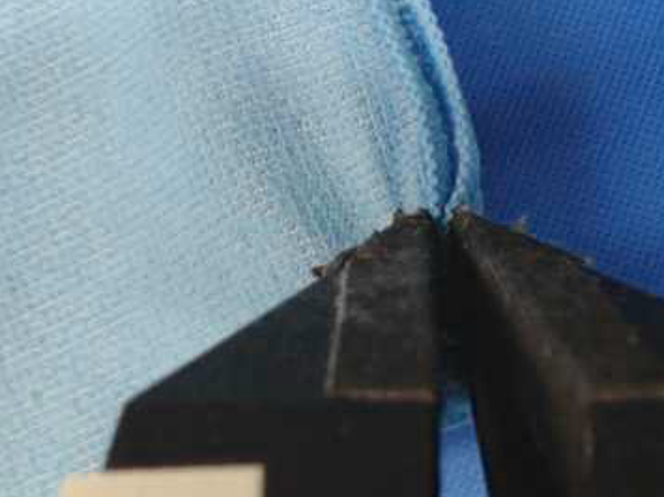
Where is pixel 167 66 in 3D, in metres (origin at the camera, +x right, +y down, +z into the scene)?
(-0.024, -0.026, 0.175)

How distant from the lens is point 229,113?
0.175m

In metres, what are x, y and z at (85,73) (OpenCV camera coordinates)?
(-0.036, -0.025, 0.175)

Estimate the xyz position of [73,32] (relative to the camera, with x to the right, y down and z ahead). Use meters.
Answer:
(-0.037, -0.031, 0.175)

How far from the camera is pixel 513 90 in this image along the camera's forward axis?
0.183 meters

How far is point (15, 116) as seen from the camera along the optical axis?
0.574ft

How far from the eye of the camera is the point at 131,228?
0.575 ft

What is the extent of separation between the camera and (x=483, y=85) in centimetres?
18.3

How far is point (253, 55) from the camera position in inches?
6.88

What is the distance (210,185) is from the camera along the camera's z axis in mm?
175

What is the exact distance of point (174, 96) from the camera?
175 millimetres

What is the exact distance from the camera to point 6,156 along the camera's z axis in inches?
6.89
